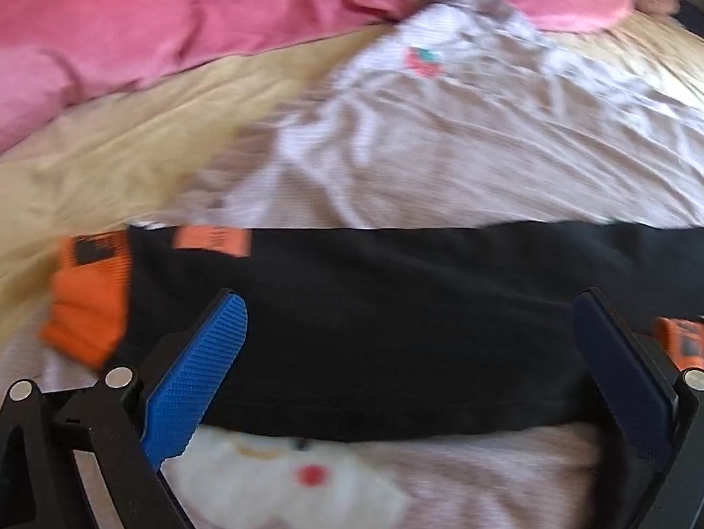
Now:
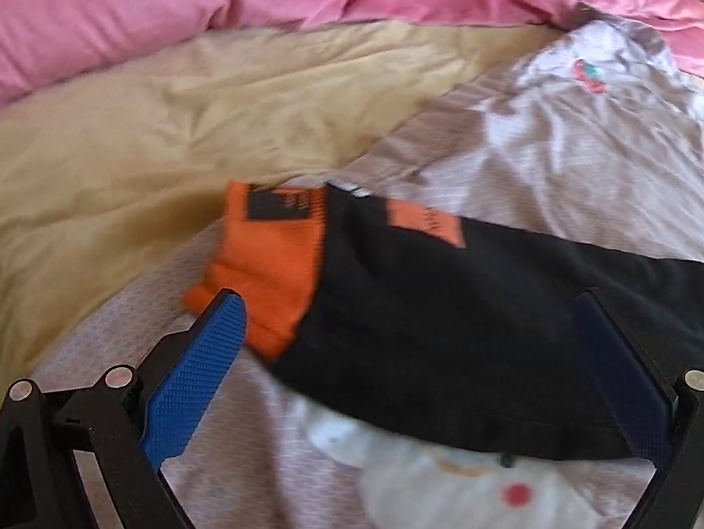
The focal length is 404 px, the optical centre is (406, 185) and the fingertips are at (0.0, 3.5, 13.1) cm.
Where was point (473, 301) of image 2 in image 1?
[251, 301]
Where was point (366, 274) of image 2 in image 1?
[162, 293]
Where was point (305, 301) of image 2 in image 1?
[118, 322]
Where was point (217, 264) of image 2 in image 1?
[58, 304]
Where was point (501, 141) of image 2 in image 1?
[298, 150]
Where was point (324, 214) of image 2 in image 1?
[128, 250]
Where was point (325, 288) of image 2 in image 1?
[134, 309]
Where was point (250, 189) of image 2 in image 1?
[75, 241]
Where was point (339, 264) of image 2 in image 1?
[141, 288]
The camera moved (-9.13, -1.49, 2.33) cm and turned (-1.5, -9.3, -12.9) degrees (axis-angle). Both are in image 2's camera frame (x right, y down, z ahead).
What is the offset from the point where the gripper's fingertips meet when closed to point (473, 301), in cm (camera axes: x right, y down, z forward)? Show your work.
Match in image 1: (251, 301)
Lens distortion: too large to triangulate
Estimated depth ≈ 18.4 cm
Right of the camera ≈ 3.2 cm
Down from the camera ≈ 5.5 cm
Offset = (right, down, depth) - fingertips = (3.2, 5.5, 18.4) - (0.0, 3.5, 13.1) = (3.2, 2.0, 5.3) cm
Between the fingers? no
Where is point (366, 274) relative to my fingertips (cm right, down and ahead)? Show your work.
Match in image 1: (162, 293)
Lens distortion: too large to triangulate
Estimated depth ≈ 17.9 cm
Right of the camera = (x - centre x) × depth / focal length = (366 - 406) × 17.9 / 404 = -1.8 cm
Down from the camera = (y - centre y) × depth / focal length = (274 - 185) × 17.9 / 404 = 3.9 cm
Offset = (right, down, depth) - fingertips = (-1.8, 3.9, 17.9) - (0.0, 3.5, 13.1) = (-1.8, 0.4, 4.8) cm
Between the fingers? no
